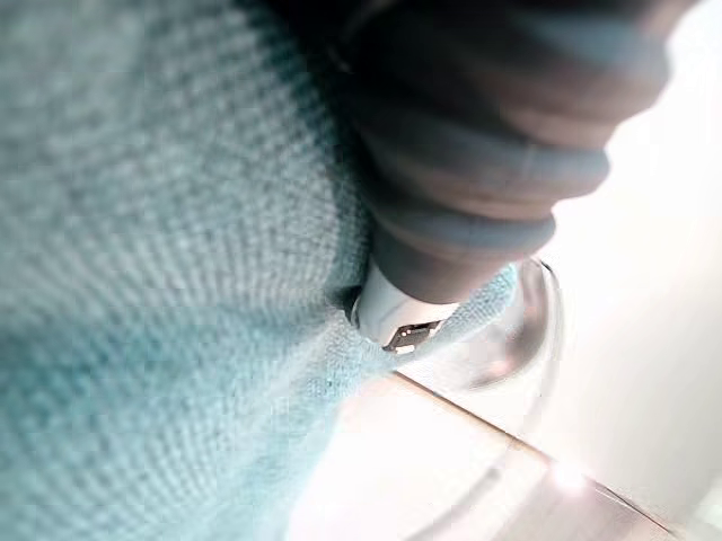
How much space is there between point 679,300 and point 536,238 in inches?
48.15

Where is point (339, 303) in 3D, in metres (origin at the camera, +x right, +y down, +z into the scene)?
(-0.009, 0.007, 0.101)

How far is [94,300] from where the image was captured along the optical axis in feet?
0.183

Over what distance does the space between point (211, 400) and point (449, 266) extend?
0.062 metres

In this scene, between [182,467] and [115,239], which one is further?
[182,467]

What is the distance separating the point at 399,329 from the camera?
0.098 metres

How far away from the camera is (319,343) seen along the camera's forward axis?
107 mm

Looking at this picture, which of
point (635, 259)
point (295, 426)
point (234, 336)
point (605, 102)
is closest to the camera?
point (605, 102)

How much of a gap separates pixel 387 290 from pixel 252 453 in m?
0.068

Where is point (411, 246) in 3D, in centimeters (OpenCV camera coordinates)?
(0.9, -0.7, 7.6)

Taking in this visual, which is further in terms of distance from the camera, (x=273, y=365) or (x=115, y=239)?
(x=273, y=365)

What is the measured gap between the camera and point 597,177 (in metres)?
0.061

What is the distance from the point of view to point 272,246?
7.1cm

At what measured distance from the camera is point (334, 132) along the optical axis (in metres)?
0.067

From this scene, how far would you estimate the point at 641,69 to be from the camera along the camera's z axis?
1.84 inches

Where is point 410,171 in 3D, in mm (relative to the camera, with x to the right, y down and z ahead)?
(8, -20, 62)

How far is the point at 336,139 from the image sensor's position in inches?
2.67

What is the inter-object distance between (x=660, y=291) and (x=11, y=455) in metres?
1.245

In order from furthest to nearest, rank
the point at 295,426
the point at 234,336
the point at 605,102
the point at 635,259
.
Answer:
the point at 635,259
the point at 295,426
the point at 234,336
the point at 605,102

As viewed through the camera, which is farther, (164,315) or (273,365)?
(273,365)

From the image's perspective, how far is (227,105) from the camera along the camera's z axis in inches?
2.10

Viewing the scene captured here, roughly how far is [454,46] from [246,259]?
0.167 feet
